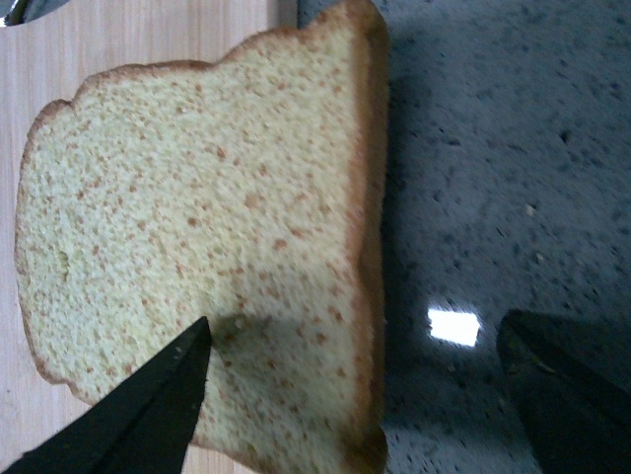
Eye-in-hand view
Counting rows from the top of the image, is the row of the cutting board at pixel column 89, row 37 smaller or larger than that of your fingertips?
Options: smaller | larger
smaller
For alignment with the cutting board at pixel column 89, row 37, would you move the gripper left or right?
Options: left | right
left
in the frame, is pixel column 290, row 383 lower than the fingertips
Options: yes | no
yes
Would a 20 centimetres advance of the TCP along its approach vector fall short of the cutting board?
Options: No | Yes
No
